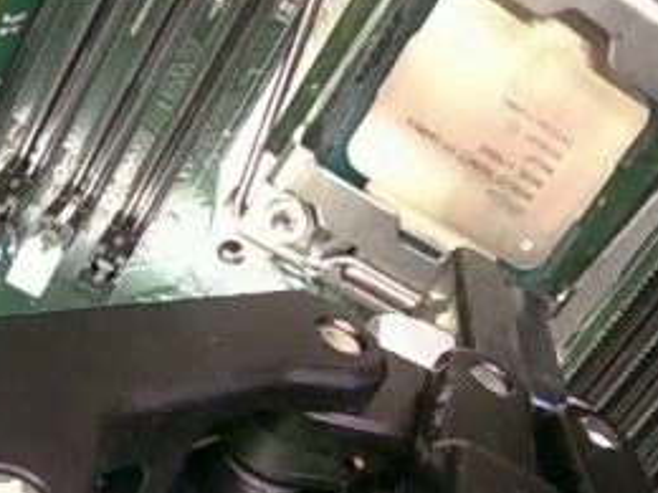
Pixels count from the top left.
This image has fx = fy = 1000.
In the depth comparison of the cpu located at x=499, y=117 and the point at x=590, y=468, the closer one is the point at x=590, y=468.
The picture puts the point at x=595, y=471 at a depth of 4.5 inches.
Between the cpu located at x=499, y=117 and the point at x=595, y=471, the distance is 3.2 inches.
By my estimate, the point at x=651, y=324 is 7.8 inches from the camera.
